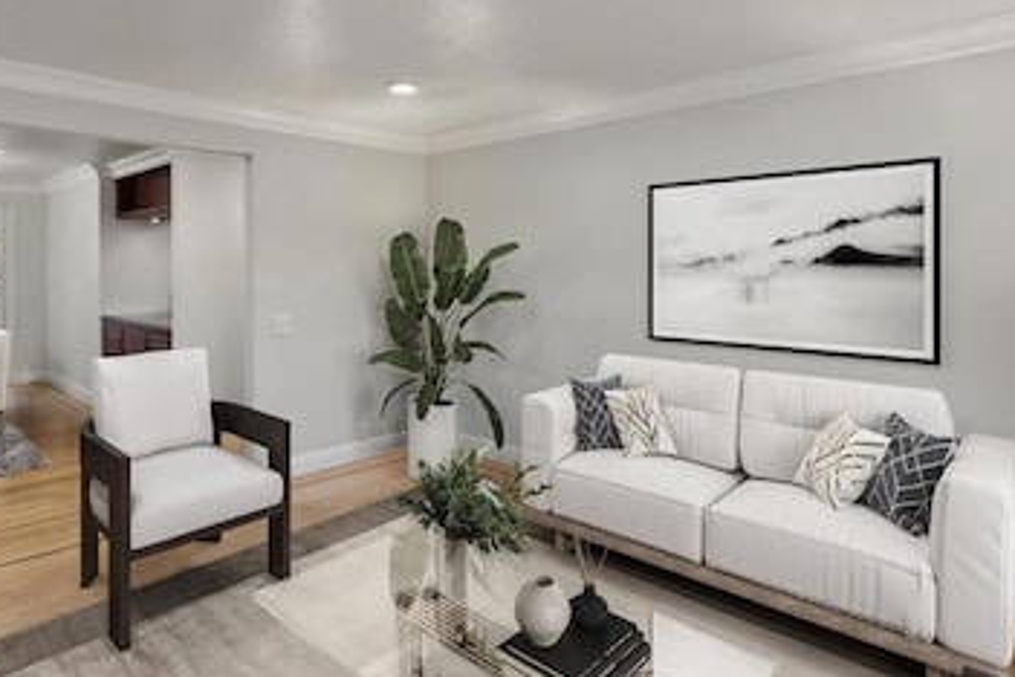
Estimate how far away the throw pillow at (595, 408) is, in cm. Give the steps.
Edges: (595, 378), (595, 450)
True span ~ 37.7 cm
Span in pixels = 450 - 378 = 72 px
Focal length ~ 650 px
Distance from the camera = focal length * true span / span in pixels = 650 * 37.7 / 72 = 340.3 cm
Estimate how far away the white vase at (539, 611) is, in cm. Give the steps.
Edges: (542, 574), (542, 648)
True span ~ 20.6 cm
Span in pixels = 648 - 574 = 74 px
Distance from the camera = focal length * true span / span in pixels = 650 * 20.6 / 74 = 180.9 cm
